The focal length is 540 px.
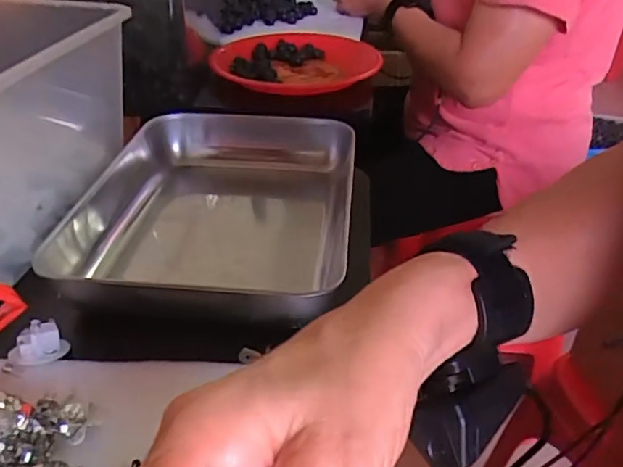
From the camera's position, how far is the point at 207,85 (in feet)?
2.228

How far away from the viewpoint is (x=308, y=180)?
54.6cm

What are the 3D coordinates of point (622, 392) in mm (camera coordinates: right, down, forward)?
(320, 164, 545)

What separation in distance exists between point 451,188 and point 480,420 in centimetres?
87.1

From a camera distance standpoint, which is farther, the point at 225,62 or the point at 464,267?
the point at 225,62

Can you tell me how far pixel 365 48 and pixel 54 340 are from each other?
0.613 m

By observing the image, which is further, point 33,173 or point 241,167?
point 241,167

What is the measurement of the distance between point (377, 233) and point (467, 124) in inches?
10.49

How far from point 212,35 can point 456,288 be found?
2.564 ft

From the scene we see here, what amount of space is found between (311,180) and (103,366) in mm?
292

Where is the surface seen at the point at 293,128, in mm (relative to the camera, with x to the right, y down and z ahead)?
(-17, -101, 522)

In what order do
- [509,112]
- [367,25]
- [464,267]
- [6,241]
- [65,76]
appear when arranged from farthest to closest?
[367,25] > [509,112] > [65,76] > [6,241] > [464,267]

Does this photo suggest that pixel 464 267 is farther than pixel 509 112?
No

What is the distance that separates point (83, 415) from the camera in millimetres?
284

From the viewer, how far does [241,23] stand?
36.97 inches

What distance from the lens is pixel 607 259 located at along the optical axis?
26.8 centimetres

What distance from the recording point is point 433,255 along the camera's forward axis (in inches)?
8.75

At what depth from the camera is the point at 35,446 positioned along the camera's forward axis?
26.3cm

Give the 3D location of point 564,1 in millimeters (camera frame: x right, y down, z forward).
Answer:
(343, -314, 725)

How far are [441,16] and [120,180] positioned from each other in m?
0.666

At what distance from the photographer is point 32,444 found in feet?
0.865

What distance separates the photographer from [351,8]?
97.9cm

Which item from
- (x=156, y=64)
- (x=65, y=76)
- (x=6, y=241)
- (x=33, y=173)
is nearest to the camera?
(x=6, y=241)
